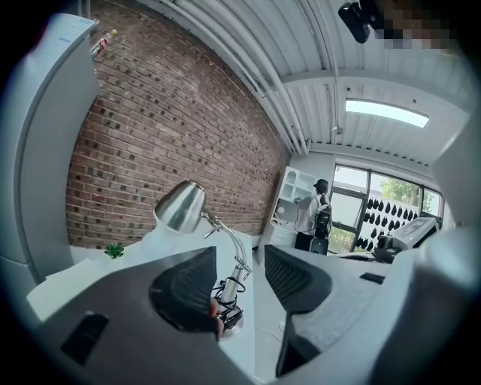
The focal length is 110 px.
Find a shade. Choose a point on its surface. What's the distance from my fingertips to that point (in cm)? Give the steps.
Where the fingertips would meet: pixel (249, 243), depth ≈ 11.0 cm
Shade: pixel (179, 210), depth ≈ 11.6 cm
Forward = object depth - fingertip depth = 11.6 - 11.0 = 0.6 cm
Right of the fingertips ≈ -7.7 cm
Down from the fingertips ≈ -3.1 cm
Distance = √(forward² + right² + down²) = √(0.6² + (-7.7)² + (-3.1)²) = 8.3 cm
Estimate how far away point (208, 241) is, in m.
0.755
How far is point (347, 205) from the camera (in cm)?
215.2
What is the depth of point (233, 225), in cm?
168.6
